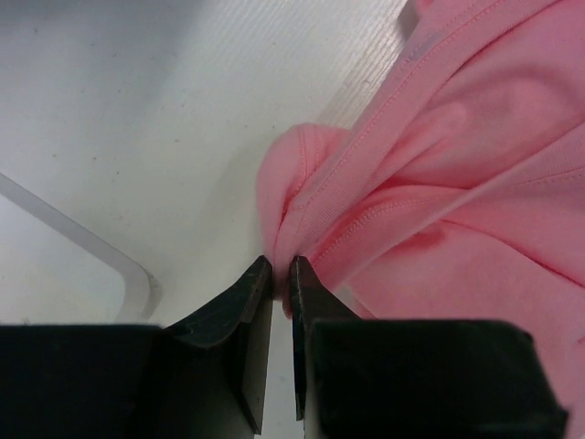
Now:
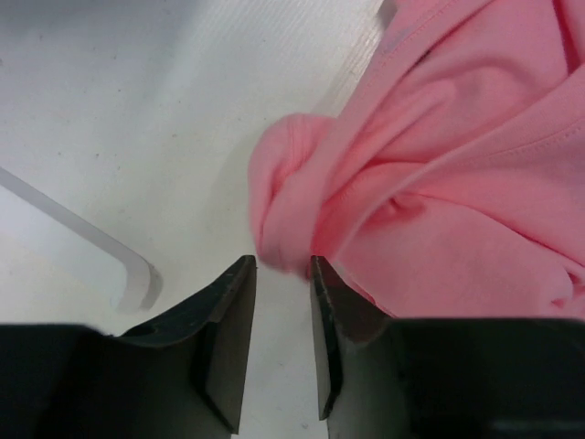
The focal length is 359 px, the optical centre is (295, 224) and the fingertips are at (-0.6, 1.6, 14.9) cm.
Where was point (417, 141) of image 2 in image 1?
[441, 162]
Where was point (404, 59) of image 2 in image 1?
[436, 70]
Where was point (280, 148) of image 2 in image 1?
[290, 159]
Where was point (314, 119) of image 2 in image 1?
[326, 130]
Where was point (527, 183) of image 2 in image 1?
[553, 211]
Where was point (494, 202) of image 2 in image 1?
[518, 231]
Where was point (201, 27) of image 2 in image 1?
[207, 27]
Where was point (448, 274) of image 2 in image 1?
[465, 305]
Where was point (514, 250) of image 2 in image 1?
[536, 283]
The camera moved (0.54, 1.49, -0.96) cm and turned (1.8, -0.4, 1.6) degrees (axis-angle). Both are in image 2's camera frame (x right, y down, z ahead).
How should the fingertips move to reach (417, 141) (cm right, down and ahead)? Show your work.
Match in image 1: (441, 162)
Lens distortion: small
With the camera's turn undone = (441, 162) rotated by (-1.8, 0.4, -1.6) degrees = (442, 169)
Parallax in y = 169 - 141 = 28 px
Pixels from centre = 169 - 224 = -55 px
Depth = (focal length · move down - pixels from centre · move ahead) / parallax = (359 · 1.49 - (-55) · (-0.96)) / 28 = (534.91 - 52.8) / 28 = 482.11 / 28 = 17.2 cm
Right of the camera = (x - centre x) · depth / focal length = (417 - 295) · 17.2 / 359 = 5.8 cm
Down from the camera = (y - centre y) · depth / focal length = (141 - 224) · 17.2 / 359 = -4.0 cm
Offset = (right, down, depth) - fingertips = (5.8, -4.0, 17.2) - (-0.6, 1.6, 14.9) = (6.4, -5.6, 2.3) cm
If I closed now, would that point be between the fingertips? no
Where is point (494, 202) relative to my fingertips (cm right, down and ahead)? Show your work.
Match in image 1: (518, 231)
Lens distortion: small
With the camera's turn undone = (518, 231) rotated by (-1.8, 0.4, -1.6) degrees = (522, 236)
Parallax in y = 236 - 202 = 34 px
Pixels from centre = 236 - 224 = 12 px
Depth = (focal length · move down - pixels from centre · move ahead) / parallax = (359 · 1.49 - 12 · (-0.96)) / 34 = (534.91 - (-11.52)) / 34 = 546.43 / 34 = 16.1 cm
Right of the camera ≈ 9.1 cm
Down from the camera ≈ -1.0 cm
Offset = (right, down, depth) - fingertips = (9.1, -1.0, 16.1) - (-0.6, 1.6, 14.9) = (9.7, -2.6, 1.2) cm
If I closed now, would that point be between the fingertips? no
